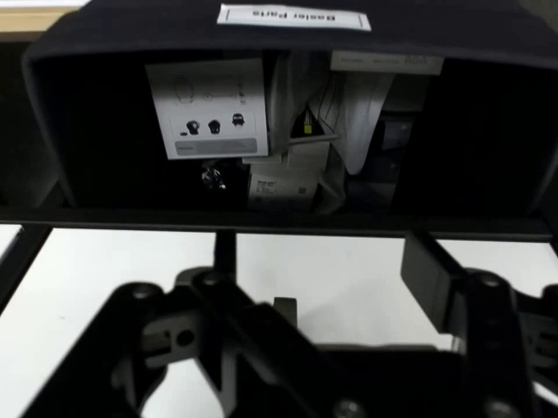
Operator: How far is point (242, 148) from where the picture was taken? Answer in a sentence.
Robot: It's roughly 48.5 centimeters from the lens.
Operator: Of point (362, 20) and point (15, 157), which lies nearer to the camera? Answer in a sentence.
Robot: Point (362, 20) is nearer.
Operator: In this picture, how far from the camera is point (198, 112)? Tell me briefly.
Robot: About 45.1 centimeters.
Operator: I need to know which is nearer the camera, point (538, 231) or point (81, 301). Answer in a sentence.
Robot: It's point (81, 301).
